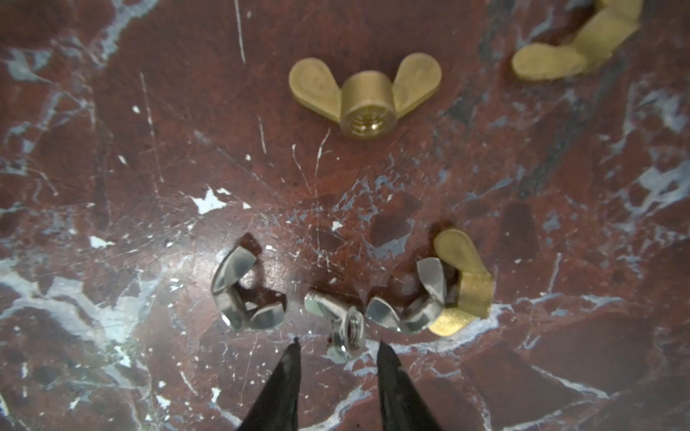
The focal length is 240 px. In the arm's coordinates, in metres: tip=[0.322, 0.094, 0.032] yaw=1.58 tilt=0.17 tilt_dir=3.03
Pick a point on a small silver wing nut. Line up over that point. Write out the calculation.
Small silver wing nut: pixel (342, 328)
Going straight down, the gripper lands at: (332, 335)
Gap right in the image ~ 0.004 m
Gap up in the image ~ 0.003 m
Image right, in the arm's axes = (cos(yaw), sin(yaw)) = (cos(1.58), sin(1.58)) = (-0.009, 1.000)
Image up, in the arm's axes = (-sin(yaw), cos(yaw)) = (-1.000, -0.009)
Move = gap right * image right + gap up * image up = 0.004 * (-0.009, 1.000) + 0.003 * (-1.000, -0.009) = (-0.003, 0.004) m
Goal = tip + move = (0.322, 0.094) + (-0.003, 0.004) = (0.319, 0.098) m
Distance to move = sqrt((-0.003)**2 + 0.004**2) = 0.005 m
Already lined up (within 0.02 m)? 0.005 < 0.02, so yes
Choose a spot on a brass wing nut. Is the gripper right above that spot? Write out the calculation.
Brass wing nut: pixel (364, 98)
Going straight down, the gripper lands at: (332, 335)
Gap right in the image ~ 0.010 m
Gap up in the image ~ 0.086 m
Image right, in the arm's axes = (cos(yaw), sin(yaw)) = (cos(1.58), sin(1.58)) = (-0.009, 1.000)
Image up, in the arm's axes = (-sin(yaw), cos(yaw)) = (-1.000, -0.009)
Move = gap right * image right + gap up * image up = 0.010 * (-0.009, 1.000) + 0.086 * (-1.000, -0.009) = (-0.086, 0.009) m
Goal = tip + move = (0.322, 0.094) + (-0.086, 0.009) = (0.236, 0.103) m
Distance to move = sqrt((-0.086)**2 + 0.009**2) = 0.086 m
Lined up (within 0.02 m)? 0.086 >= 0.02, so no
